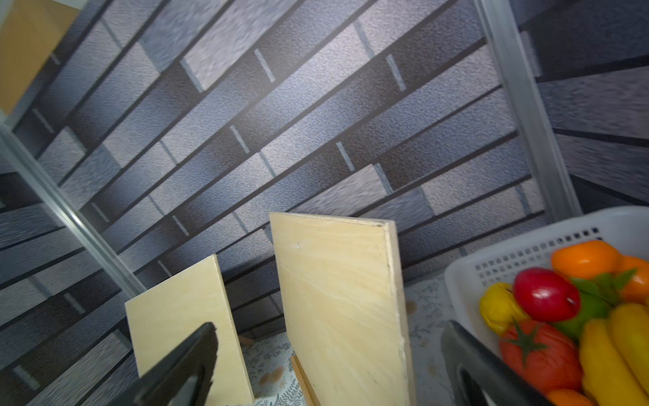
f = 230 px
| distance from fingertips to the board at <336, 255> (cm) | 13.1 |
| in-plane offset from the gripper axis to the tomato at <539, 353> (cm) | right by 22.8; down by 15.6 |
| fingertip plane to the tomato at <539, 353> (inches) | 3.6 |
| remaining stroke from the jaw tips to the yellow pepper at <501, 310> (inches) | 6.0 |
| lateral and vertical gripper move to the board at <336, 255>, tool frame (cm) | right by 0.8; down by 5.6 |
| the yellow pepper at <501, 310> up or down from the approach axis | down |
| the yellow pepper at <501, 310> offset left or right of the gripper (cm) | right by 23.0 |
